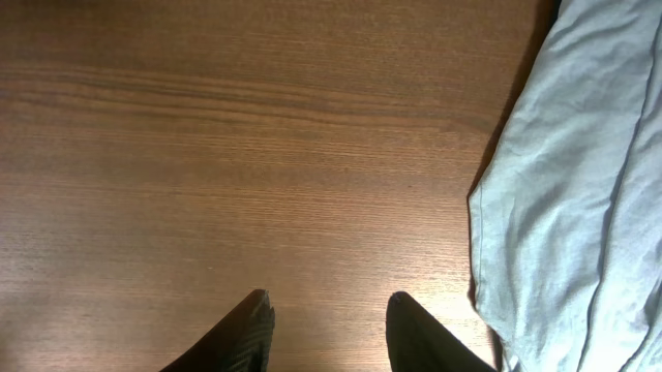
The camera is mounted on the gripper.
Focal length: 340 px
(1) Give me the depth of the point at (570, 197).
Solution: approx. 29.7 centimetres
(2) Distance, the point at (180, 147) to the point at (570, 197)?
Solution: approx. 35.2 centimetres
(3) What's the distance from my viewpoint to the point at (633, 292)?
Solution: approx. 30.6 centimetres
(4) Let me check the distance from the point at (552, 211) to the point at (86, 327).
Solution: approx. 45.3 centimetres
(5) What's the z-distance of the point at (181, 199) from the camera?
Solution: approx. 30.8 centimetres
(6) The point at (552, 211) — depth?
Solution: approx. 30.2 centimetres
